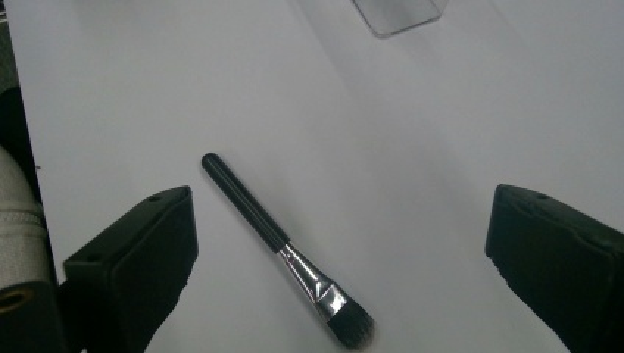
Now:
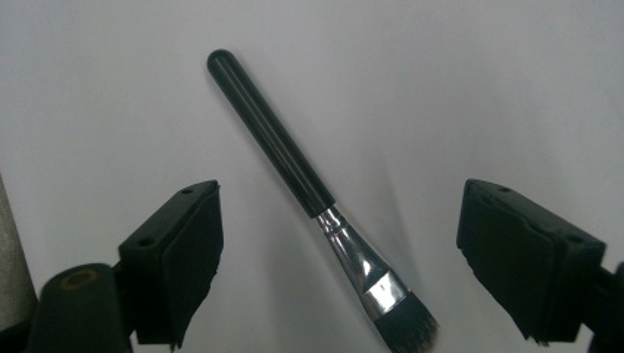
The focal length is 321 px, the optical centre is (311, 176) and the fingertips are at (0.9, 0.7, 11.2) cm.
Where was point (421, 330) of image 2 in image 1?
[361, 324]
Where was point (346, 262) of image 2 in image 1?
[302, 281]
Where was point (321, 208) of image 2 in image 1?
[281, 244]
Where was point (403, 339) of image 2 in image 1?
[349, 332]
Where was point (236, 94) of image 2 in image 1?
[221, 179]
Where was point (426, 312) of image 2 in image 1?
[363, 312]
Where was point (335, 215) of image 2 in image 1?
[292, 249]
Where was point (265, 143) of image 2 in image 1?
[242, 208]
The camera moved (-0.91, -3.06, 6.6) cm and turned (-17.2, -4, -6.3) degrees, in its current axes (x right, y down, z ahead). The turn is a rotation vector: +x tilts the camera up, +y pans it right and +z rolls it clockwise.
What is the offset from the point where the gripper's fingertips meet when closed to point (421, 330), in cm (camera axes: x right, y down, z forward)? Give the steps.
Match in image 1: (361, 324)
Lens distortion: small
With the camera's turn undone = (361, 324) rotated by (17.2, 4, 6.3) degrees = (369, 225)
Shift in y = 225 - 330 = -105 px
Pixels from centre = 225 - 176 = 49 px
Depth = (focal length · move down - pixels from centre · move ahead) / shift = (321 · (-3.06) - 49 · 6.6) / (-105) = (-982.26 - 323.4) / (-105) = -1305.66 / (-105) = 12.4 cm
Right of the camera = (x - centre x) · depth / focal length = (421 - 311) · 12.4 / 321 = 4.2 cm
Down from the camera = (y - centre y) · depth / focal length = (330 - 176) · 12.4 / 321 = 5.9 cm
Offset = (right, down, depth) - fingertips = (4.2, 5.9, 12.4) - (0.9, 0.7, 11.2) = (3.3, 5.2, 1.2) cm
If I closed now, would that point be between the fingertips? no
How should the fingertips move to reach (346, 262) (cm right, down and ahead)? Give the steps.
Match in image 1: (302, 281)
Lens distortion: small
With the camera's turn undone = (302, 281) rotated by (17.2, 4, 6.3) degrees = (319, 181)
Shift in y = 181 - 262 = -81 px
Pixels from centre = 181 - 176 = 5 px
Depth = (focal length · move down - pixels from centre · move ahead) / shift = (321 · (-3.06) - 5 · 6.6) / (-81) = (-982.26 - 33) / (-81) = -1015.26 / (-81) = 12.5 cm
Right of the camera = (x - centre x) · depth / focal length = (346 - 311) · 12.5 / 321 = 1.4 cm
Down from the camera = (y - centre y) · depth / focal length = (262 - 176) · 12.5 / 321 = 3.3 cm
Offset = (right, down, depth) - fingertips = (1.4, 3.3, 12.5) - (0.9, 0.7, 11.2) = (0.5, 2.6, 1.3) cm
If I closed now, would that point be between the fingertips? no
